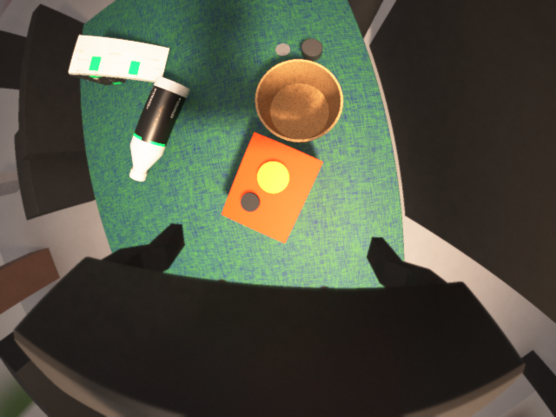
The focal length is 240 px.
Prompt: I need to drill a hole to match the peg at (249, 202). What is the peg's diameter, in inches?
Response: around 1 inch

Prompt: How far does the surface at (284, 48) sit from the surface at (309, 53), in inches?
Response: around 2 inches

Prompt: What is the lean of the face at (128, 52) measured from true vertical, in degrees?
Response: around 42°

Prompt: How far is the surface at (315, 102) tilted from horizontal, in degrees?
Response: around 0°

